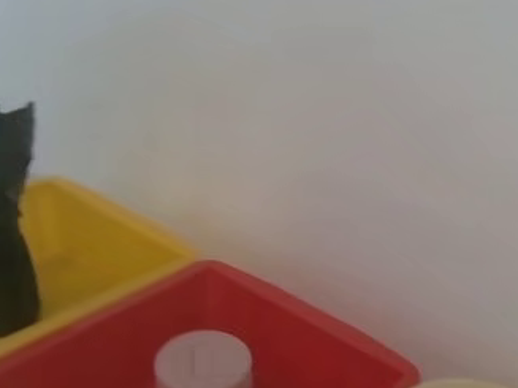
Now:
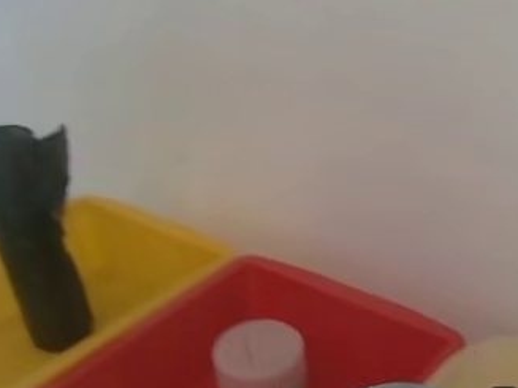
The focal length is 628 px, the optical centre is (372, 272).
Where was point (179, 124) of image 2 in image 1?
[158, 117]
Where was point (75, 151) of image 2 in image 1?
[41, 130]
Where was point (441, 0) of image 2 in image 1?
[436, 28]
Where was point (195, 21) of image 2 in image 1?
[186, 15]
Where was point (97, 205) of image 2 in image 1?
[61, 188]
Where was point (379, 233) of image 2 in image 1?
[347, 254]
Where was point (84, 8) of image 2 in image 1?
out of view
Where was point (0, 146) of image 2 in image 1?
out of view
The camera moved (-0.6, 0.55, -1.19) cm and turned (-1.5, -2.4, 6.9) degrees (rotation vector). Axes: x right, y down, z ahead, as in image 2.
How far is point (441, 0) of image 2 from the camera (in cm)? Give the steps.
In image 1: (436, 28)
Lens distortion: small
Corrected for the turn = (436, 28) rotated by (1.5, 2.4, -6.9) degrees = (432, 0)
Shift in x = 432 − 441 = -9 px, too small to triangulate
Depth by eye ≈ 35.7 cm
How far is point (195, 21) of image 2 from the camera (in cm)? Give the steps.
In image 1: (186, 15)
Lens distortion: small
Corrected for the turn = (186, 15) rotated by (1.5, 2.4, -6.9) degrees = (182, 22)
Shift in x = 182 − 195 = -13 px
Pixels from centre = 182 − 372 = -190 px
Depth = (focal length × move right − pixels from centre × move ahead) / shift = (628 × (-0.6) − (-190) × (-1.19)) / (-13) = (-376.8 − 226.1) / (-13) = -602.9 / (-13) = 46.4 cm
